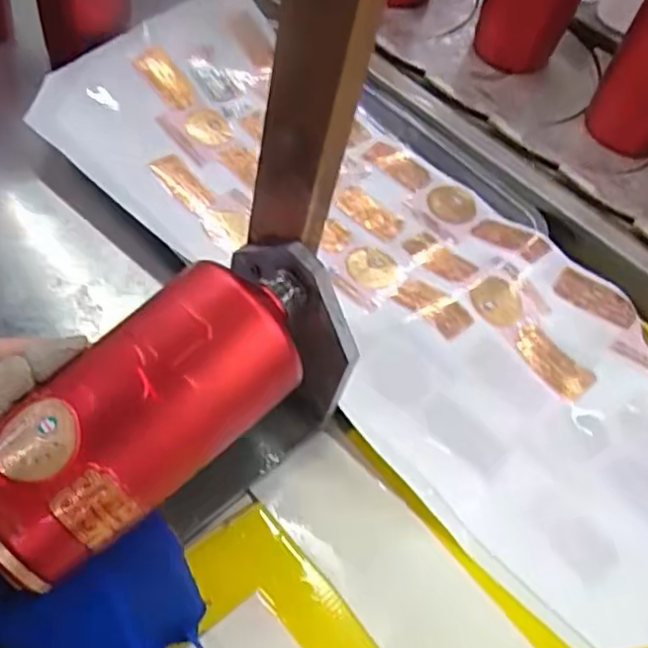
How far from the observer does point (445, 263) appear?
1.728ft

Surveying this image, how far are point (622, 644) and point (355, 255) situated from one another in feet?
1.021

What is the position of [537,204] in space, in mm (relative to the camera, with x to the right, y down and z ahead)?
(178, -100, 584)

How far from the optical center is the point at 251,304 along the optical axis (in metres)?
0.320

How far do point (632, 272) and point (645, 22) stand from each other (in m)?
0.200

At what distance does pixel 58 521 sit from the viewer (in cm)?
27.7

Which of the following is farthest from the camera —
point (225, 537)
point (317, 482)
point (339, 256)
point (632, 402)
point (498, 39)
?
point (498, 39)

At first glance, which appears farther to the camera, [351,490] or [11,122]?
[11,122]

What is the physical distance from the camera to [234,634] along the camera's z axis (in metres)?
0.349

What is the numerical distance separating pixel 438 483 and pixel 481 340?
4.42 inches

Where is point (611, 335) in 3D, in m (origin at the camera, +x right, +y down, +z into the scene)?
(0.209, 0.010, 0.510)

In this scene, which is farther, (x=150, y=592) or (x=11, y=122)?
(x=11, y=122)

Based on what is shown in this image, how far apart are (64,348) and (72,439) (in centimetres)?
5.6

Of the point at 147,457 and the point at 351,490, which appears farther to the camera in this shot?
the point at 351,490

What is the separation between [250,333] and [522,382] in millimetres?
247

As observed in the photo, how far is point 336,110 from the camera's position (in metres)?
0.294

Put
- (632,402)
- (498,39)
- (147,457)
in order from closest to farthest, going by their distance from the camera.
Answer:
(147,457), (632,402), (498,39)

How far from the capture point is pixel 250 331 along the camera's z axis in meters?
0.315

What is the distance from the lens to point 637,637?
1.306ft

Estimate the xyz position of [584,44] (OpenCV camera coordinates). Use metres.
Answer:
(0.262, -0.285, 0.713)

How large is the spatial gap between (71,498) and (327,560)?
0.194m

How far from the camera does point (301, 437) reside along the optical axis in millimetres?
432

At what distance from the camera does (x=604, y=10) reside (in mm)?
734
